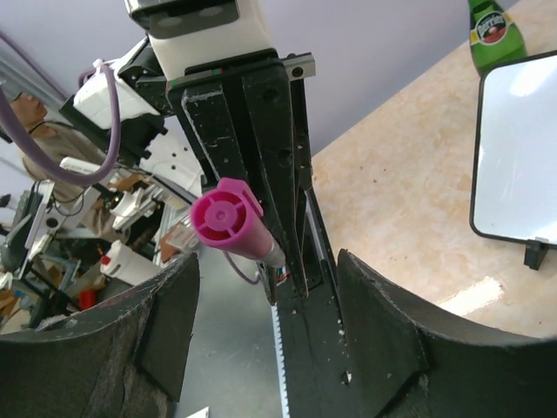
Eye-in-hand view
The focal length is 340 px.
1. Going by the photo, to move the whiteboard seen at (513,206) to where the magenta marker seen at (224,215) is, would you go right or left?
Left
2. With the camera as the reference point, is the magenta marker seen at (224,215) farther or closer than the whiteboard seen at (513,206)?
Closer
